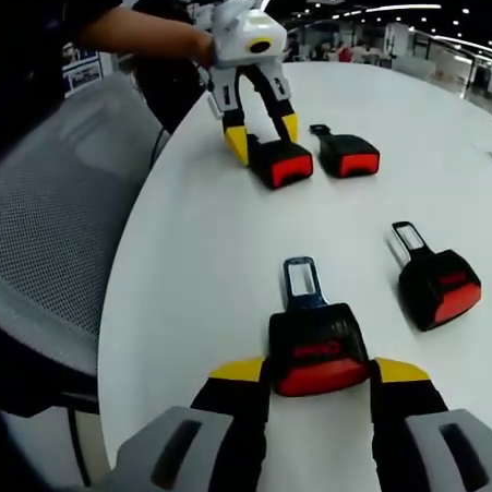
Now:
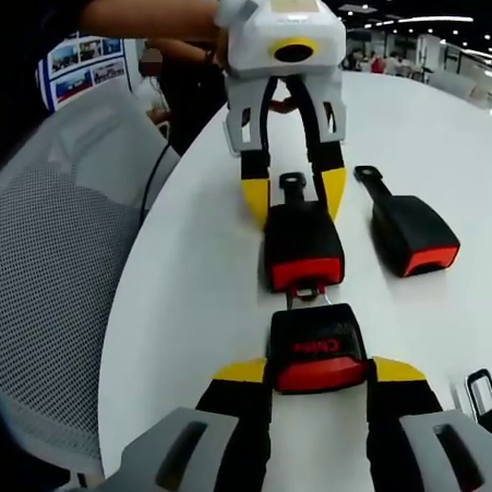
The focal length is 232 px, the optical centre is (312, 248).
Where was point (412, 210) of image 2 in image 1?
[346, 139]
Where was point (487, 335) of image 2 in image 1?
[417, 215]
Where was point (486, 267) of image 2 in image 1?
[414, 178]
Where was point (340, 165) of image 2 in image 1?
[292, 112]
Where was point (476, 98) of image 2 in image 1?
[445, 82]
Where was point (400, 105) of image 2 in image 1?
[356, 85]
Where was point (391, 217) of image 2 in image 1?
[329, 143]
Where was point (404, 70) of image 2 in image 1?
[371, 58]
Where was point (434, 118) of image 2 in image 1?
[386, 93]
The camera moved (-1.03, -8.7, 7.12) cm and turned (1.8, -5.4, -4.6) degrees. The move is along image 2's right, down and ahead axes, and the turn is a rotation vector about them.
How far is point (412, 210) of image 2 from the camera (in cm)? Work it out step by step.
Same point in image 1: (346, 139)
Lens distortion: too large to triangulate
Estimated depth ≈ 18.5 cm
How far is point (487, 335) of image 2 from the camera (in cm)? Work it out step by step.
Same point in image 1: (417, 215)
Lens distortion: too large to triangulate
Estimated depth ≈ 13.6 cm
